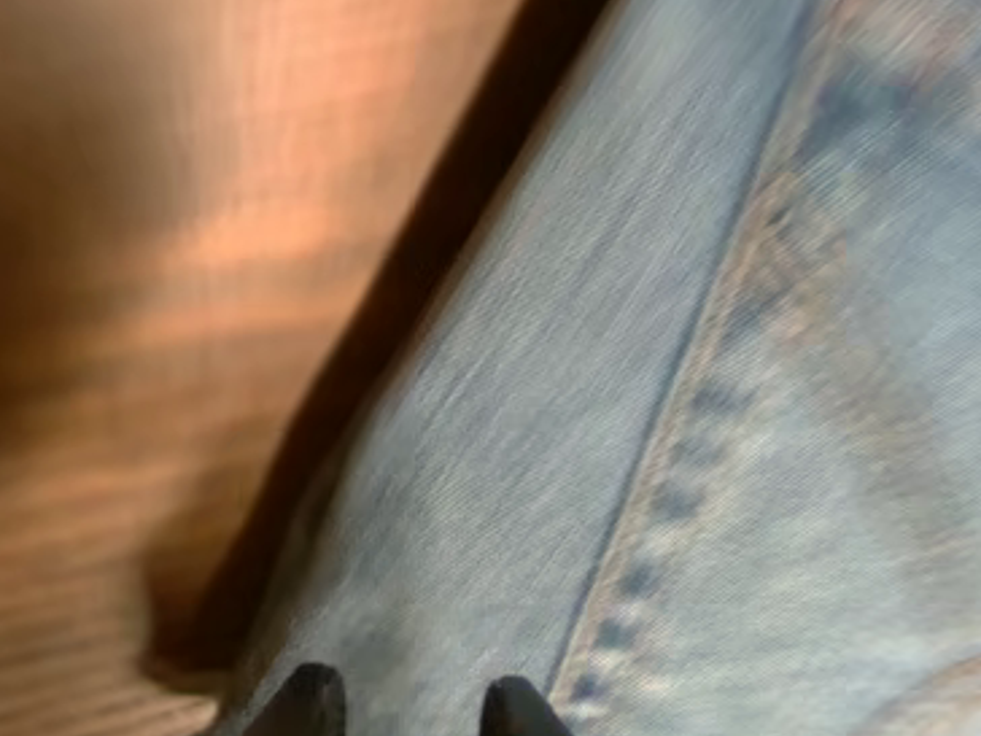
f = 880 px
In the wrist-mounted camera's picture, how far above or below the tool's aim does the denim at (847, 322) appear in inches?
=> up by 0.6 inches
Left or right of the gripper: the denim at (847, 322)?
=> right
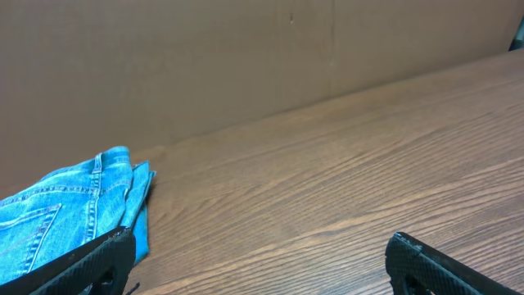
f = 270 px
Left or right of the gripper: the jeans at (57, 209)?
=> left
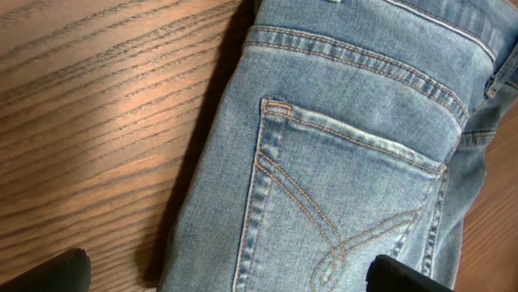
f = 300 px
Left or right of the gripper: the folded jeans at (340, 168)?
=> right
